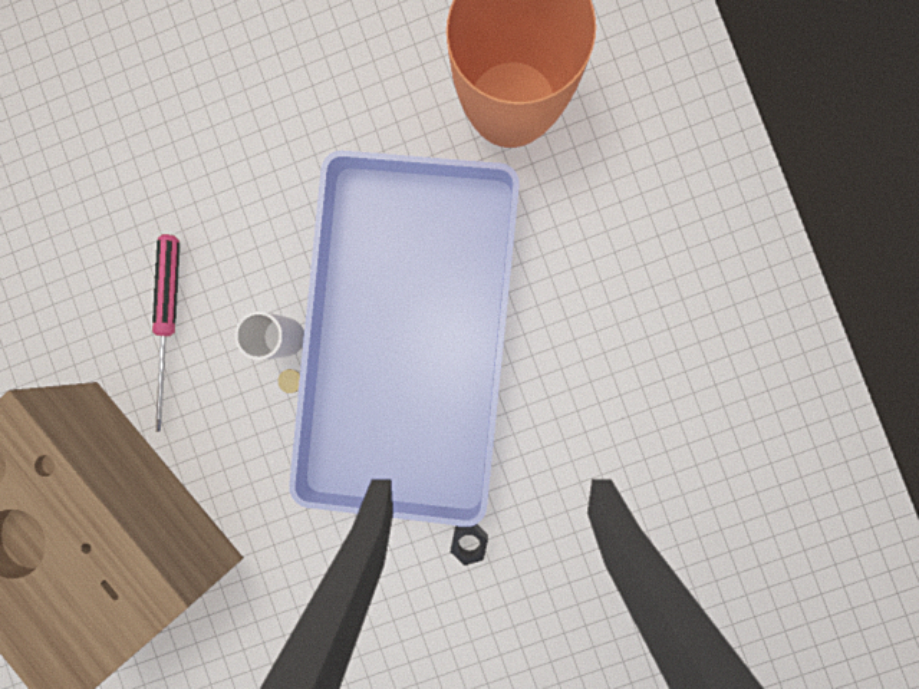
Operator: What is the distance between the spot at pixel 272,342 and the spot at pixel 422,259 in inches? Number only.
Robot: 5.2
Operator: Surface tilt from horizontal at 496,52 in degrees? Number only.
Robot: 76
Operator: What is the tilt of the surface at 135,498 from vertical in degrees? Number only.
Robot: 0
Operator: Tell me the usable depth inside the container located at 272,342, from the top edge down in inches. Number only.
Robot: 1.6
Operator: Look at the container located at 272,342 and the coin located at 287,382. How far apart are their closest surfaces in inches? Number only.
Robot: 0.4
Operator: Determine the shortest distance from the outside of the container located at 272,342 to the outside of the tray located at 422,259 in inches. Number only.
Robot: 0.3
